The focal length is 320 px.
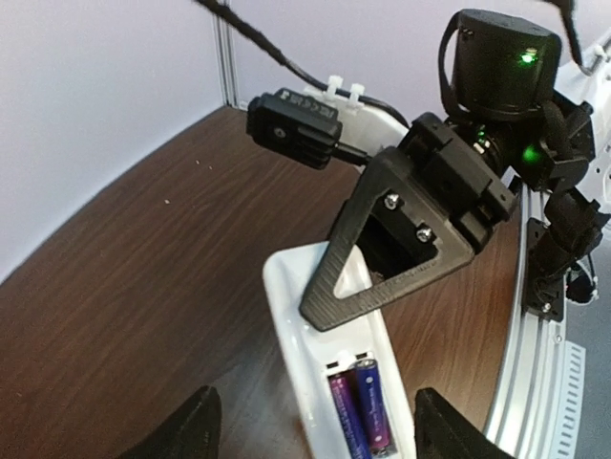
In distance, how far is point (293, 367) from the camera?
4.99 inches

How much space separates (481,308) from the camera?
14.52 inches

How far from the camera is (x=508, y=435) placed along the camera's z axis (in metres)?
0.26

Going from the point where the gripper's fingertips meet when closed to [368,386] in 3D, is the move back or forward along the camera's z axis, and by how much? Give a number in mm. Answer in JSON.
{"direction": "forward", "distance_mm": 28}

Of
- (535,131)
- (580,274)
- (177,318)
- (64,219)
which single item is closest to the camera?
(535,131)

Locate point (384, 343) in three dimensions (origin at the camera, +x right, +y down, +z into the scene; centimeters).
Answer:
(3.1, 4.6, 13.4)

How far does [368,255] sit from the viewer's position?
0.559 feet

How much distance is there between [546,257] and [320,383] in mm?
418

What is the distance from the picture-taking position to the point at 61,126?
430 millimetres

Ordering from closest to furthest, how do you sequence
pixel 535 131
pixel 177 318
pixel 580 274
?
pixel 535 131, pixel 177 318, pixel 580 274

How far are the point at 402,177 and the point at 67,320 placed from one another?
44.8 centimetres

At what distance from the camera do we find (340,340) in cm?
13.0

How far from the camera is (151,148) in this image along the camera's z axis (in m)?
0.64

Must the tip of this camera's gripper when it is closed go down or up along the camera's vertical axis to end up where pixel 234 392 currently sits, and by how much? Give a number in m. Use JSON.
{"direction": "down", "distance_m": 0.106}

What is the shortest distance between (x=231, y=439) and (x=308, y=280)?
0.778 ft

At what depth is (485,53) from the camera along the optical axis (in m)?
0.13

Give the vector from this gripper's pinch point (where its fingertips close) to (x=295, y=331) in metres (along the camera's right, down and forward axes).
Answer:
(-0.009, -0.015, 0.036)

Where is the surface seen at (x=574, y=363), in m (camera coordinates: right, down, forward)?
(0.340, 0.162, 0.302)

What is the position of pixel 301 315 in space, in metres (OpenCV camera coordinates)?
(-0.005, 0.030, 0.127)

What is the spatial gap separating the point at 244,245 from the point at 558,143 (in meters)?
0.38

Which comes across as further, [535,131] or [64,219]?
[64,219]

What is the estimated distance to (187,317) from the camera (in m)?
0.36

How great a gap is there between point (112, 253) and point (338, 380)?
0.43 metres

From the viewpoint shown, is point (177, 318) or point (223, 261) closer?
point (177, 318)

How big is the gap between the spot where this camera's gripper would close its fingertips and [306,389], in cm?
3.2

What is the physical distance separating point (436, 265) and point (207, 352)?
0.28 m

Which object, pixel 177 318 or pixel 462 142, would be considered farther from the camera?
pixel 177 318
